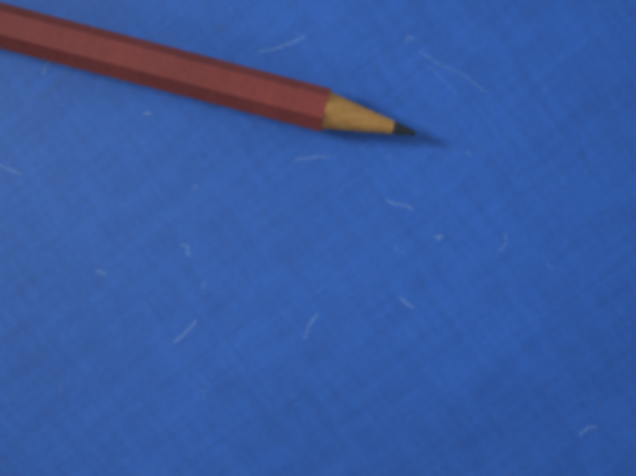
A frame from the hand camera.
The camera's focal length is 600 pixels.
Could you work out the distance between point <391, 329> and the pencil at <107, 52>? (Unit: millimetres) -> Approx. 88 millimetres
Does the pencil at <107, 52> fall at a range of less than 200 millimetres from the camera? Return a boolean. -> True
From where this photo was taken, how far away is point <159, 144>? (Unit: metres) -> Approx. 0.140 metres
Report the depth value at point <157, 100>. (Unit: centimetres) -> Approx. 14.0 centimetres
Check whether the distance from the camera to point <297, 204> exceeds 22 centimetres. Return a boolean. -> False
